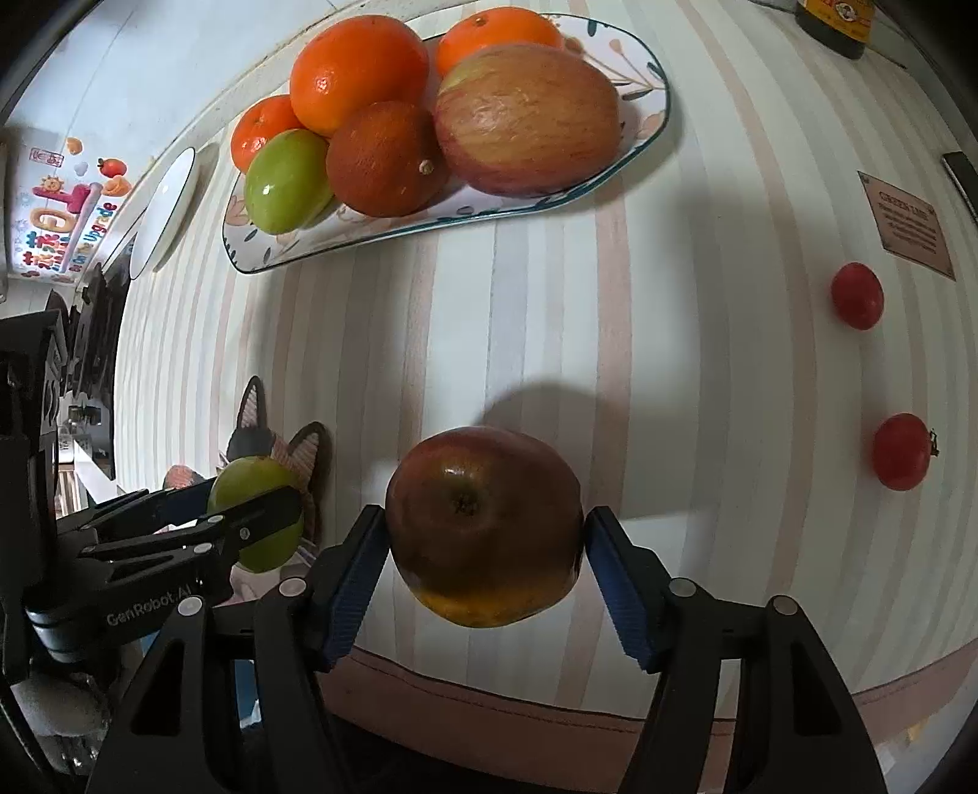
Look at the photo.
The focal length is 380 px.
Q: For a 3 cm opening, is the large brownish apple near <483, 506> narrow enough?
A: Nope
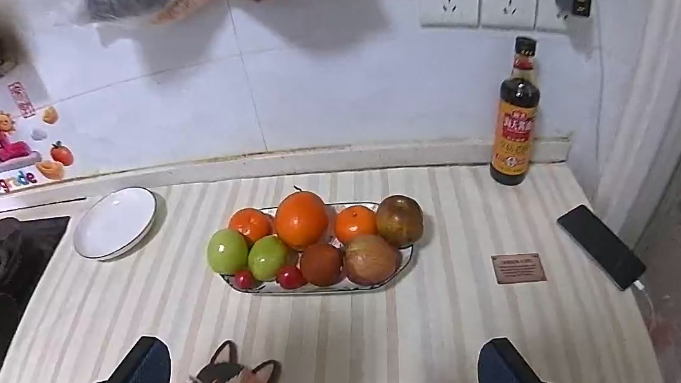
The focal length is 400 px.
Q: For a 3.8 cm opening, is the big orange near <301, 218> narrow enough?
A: Nope
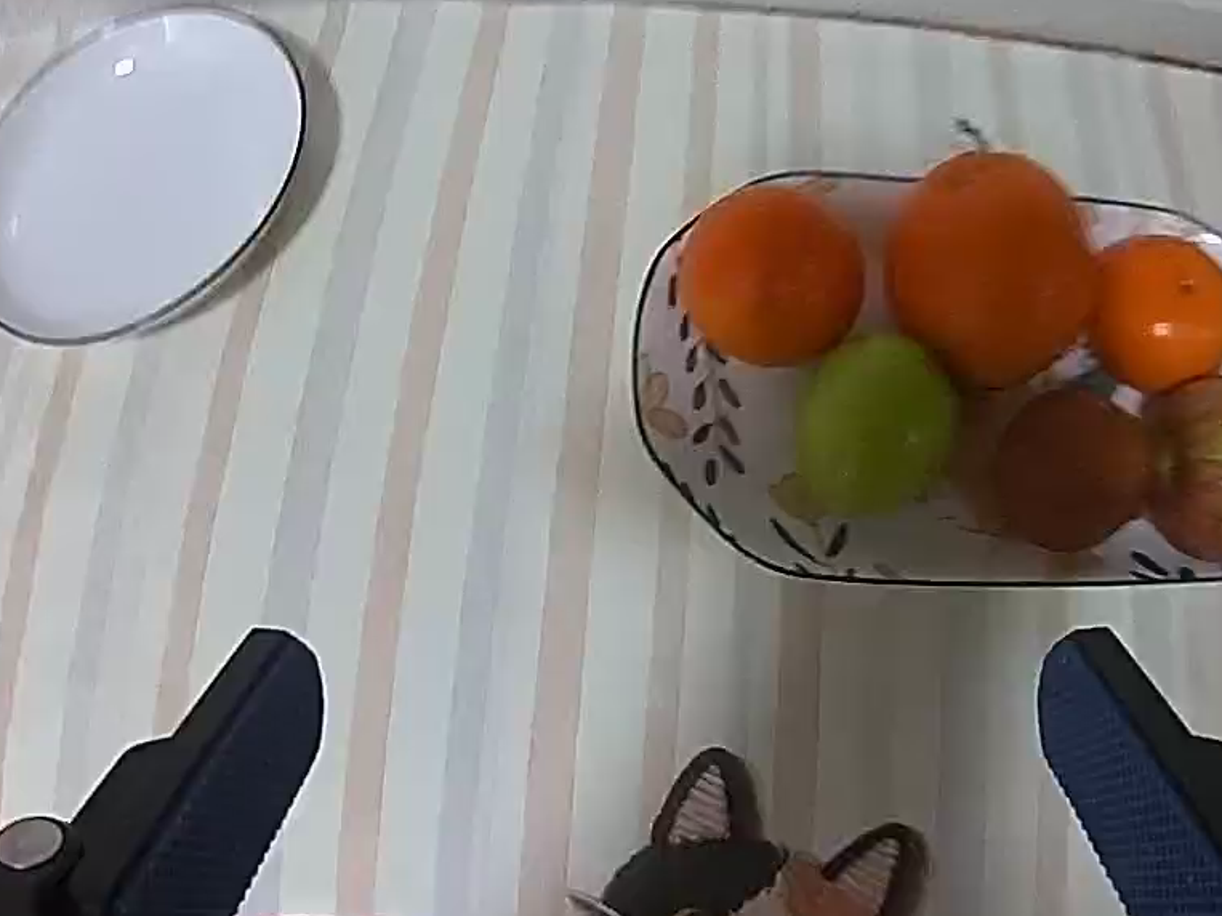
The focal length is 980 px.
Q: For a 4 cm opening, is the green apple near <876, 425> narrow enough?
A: Nope
